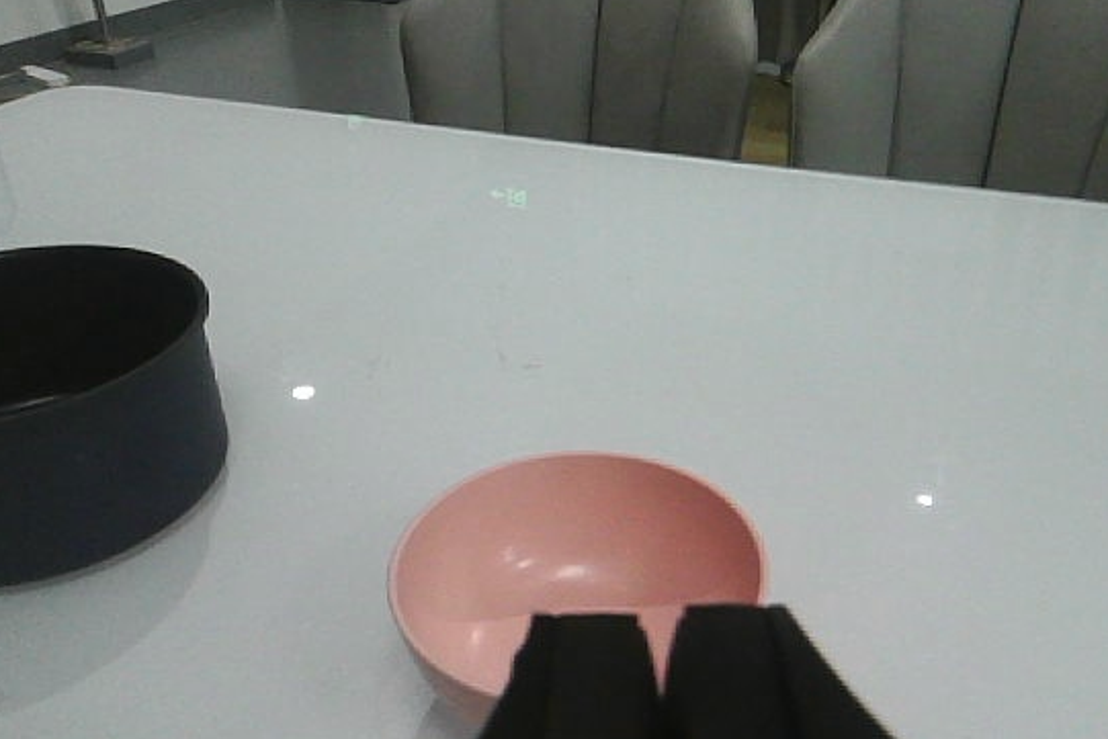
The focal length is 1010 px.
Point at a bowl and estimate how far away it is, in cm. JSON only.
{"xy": [582, 531], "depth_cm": 41.0}
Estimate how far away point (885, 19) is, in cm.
117.0
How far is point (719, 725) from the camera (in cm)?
9.3
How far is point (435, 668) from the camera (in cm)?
31.7
